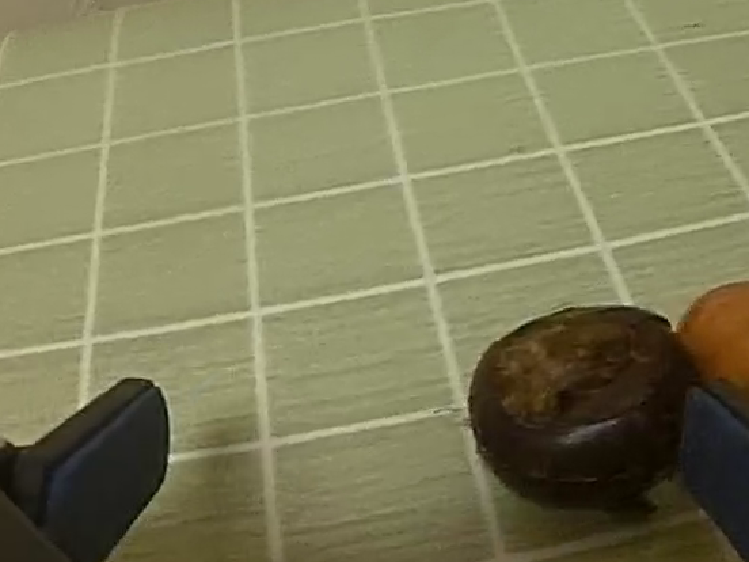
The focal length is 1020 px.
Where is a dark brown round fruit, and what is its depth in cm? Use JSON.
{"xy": [574, 402], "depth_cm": 15.6}
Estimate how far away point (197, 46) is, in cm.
28.8
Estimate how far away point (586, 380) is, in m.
0.159
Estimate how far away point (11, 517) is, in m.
0.081
